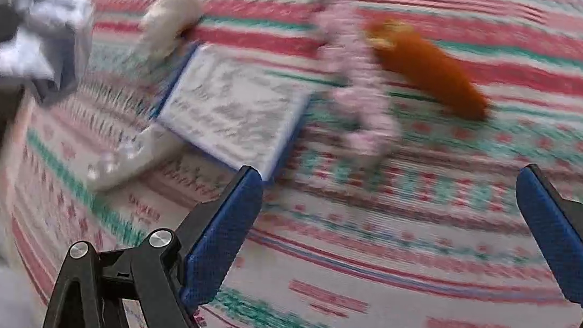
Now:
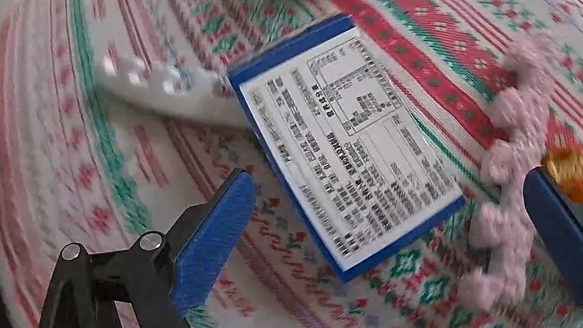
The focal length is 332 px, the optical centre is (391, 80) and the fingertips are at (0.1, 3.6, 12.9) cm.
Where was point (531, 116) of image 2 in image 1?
[341, 20]
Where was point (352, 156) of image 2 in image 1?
[232, 110]
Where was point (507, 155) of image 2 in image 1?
[335, 53]
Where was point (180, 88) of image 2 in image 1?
[136, 150]
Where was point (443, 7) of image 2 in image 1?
out of view
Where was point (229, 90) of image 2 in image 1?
[160, 131]
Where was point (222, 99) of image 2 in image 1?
[160, 138]
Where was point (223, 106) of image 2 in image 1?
[163, 141]
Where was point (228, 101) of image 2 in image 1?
[163, 137]
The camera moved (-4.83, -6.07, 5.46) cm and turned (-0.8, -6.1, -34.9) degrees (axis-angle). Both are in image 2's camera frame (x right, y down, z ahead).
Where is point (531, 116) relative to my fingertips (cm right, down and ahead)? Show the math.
In image 1: (341, 20)
Lens distortion: too large to triangulate
Estimated depth ≈ 14.5 cm
Right of the camera ≈ 6.6 cm
Down from the camera ≈ 1.7 cm
Offset = (right, down, depth) - fingertips = (6.6, 1.7, 14.5) - (0.1, 3.6, 12.9) = (6.5, -1.9, 1.6) cm
Between the fingers? no
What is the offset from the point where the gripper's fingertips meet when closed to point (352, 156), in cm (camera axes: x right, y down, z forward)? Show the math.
In image 1: (232, 110)
Lens distortion: large, but it has little effect on this depth
Without the rotation = (232, 110) rotated by (0.8, 6.1, 34.9) degrees = (284, 22)
Parallax in y = 22 - 156 = -134 px
Pixels from centre = 22 - 80 = -58 px
Depth = (focal length * move down - pixels from centre * move ahead) / parallax = (332 * (-6.07) - (-58) * 5.46) / (-134) = (-2015.24 - (-316.68)) / (-134) = -1698.56 / (-134) = 12.7 cm
Right of the camera = (x - centre x) * depth / focal length = (352 - 391) * 12.7 / 332 = -1.5 cm
Down from the camera = (y - centre y) * depth / focal length = (156 - 80) * 12.7 / 332 = 2.9 cm
Offset = (right, down, depth) - fingertips = (-1.5, 2.9, 12.7) - (0.1, 3.6, 12.9) = (-1.6, -0.7, -0.2) cm
Between the fingers? yes
